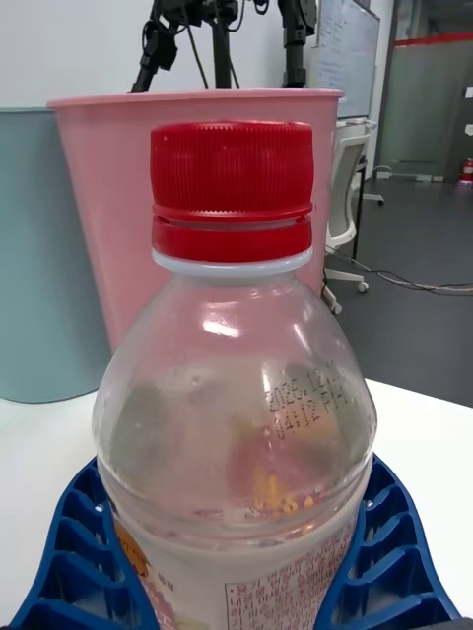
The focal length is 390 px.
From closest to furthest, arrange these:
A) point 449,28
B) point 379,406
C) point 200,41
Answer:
point 379,406 < point 200,41 < point 449,28

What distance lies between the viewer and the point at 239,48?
2408 mm

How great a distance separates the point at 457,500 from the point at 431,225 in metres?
4.015

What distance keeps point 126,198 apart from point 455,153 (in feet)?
21.170

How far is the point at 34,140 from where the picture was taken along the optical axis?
24.0 centimetres

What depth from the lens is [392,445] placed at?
0.889 feet

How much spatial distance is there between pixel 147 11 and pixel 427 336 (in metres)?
2.039

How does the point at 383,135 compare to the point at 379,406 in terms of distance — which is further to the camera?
the point at 383,135

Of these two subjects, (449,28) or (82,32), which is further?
(449,28)

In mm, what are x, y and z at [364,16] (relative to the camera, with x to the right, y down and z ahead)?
(1168, -2689, 3393)

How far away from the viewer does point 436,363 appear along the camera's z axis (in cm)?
174.7

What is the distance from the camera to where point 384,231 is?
139.81 inches

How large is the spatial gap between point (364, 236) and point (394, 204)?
1.406m

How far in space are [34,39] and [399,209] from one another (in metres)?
3.909

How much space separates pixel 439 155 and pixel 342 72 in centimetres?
302.4

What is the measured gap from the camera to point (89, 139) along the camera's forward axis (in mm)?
171

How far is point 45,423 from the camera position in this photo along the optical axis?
30.3 centimetres

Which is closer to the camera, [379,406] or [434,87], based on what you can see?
[379,406]

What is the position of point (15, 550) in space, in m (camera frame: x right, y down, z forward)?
(-0.121, 0.130, 0.213)

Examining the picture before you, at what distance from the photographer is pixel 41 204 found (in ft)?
0.841

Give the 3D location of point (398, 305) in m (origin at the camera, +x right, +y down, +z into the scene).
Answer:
(0.966, -0.073, 2.245)

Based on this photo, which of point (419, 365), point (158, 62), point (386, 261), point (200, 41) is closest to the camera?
point (158, 62)

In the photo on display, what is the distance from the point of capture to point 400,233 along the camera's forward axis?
3471 mm
